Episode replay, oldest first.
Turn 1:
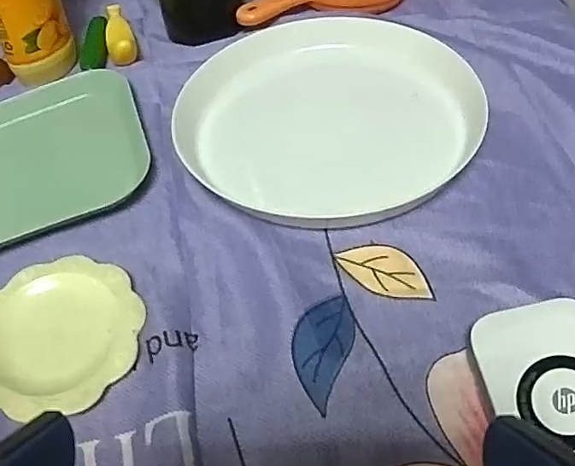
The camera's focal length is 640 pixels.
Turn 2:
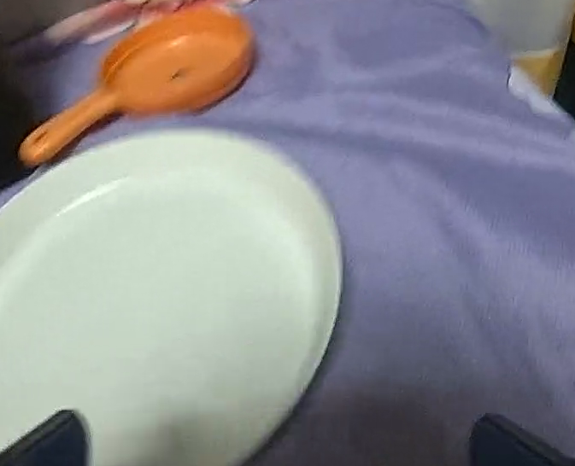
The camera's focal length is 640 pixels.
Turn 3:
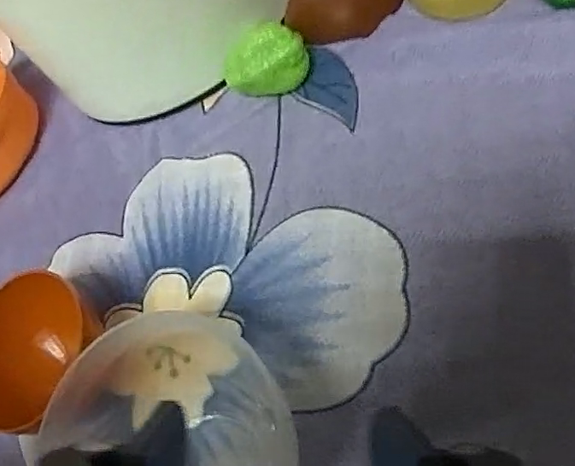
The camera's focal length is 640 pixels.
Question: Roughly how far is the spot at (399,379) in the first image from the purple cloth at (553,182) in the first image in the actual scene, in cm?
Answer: approx. 15.6cm

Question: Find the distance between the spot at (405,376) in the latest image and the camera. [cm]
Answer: approx. 19.5cm

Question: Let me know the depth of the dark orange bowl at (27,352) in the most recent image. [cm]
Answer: approx. 24.3cm

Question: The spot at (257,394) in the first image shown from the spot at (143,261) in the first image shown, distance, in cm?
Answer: approx. 10.1cm

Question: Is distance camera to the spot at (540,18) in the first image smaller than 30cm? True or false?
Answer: false

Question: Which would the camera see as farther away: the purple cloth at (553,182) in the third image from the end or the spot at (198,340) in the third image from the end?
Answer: the purple cloth at (553,182) in the third image from the end

